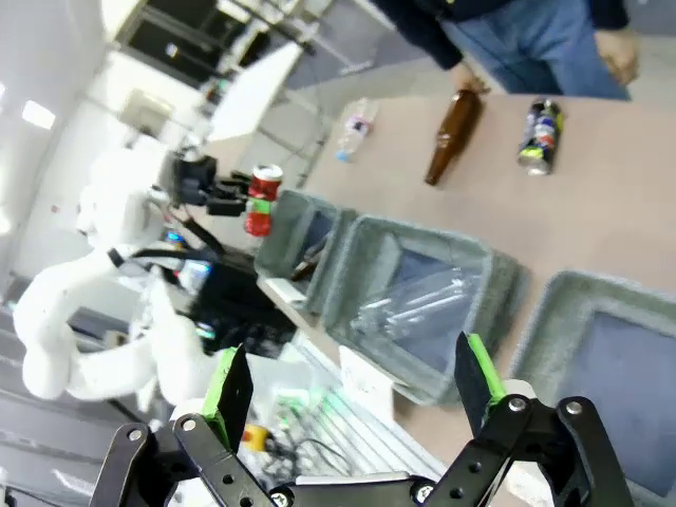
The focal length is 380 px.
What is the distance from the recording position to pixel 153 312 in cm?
213.9

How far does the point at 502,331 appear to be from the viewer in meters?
0.484

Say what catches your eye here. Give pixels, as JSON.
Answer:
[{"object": "small clear bottle", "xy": [356, 126]}]

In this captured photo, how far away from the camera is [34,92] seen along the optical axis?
114.86 inches

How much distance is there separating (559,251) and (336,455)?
658 mm

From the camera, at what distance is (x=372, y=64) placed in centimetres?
299.6

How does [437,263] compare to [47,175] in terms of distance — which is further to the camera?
[47,175]

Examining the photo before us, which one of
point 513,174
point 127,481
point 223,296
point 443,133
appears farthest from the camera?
point 223,296

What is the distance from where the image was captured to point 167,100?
4.626m

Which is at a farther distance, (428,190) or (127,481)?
(428,190)

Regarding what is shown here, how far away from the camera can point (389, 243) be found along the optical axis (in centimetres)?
69.1

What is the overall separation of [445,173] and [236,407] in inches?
25.60

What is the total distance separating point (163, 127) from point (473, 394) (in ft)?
18.182

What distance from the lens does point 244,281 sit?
6.570 feet

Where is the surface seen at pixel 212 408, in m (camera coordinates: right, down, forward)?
(-0.037, 0.043, 0.104)

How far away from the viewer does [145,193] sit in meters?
0.616

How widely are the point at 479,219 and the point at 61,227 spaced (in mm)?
5659

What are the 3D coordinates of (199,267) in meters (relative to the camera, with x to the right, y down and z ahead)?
(-0.713, 0.032, 1.893)
